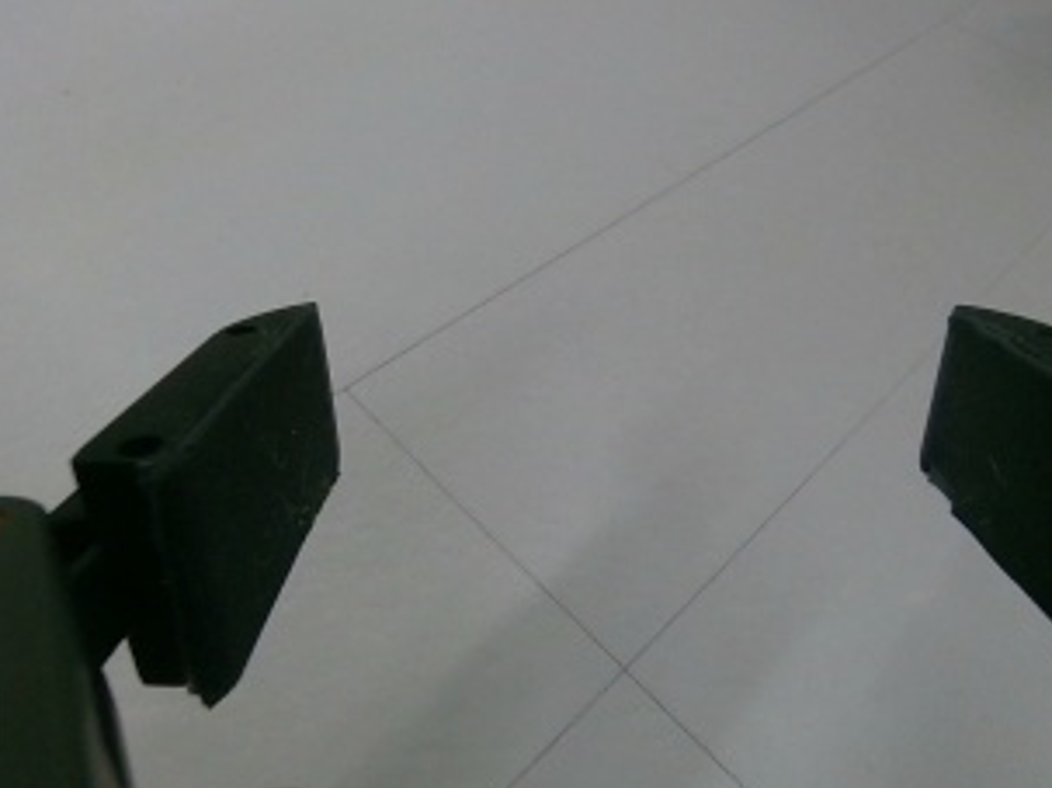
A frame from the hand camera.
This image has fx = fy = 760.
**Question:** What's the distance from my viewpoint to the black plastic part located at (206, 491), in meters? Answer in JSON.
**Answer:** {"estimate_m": 0.082}

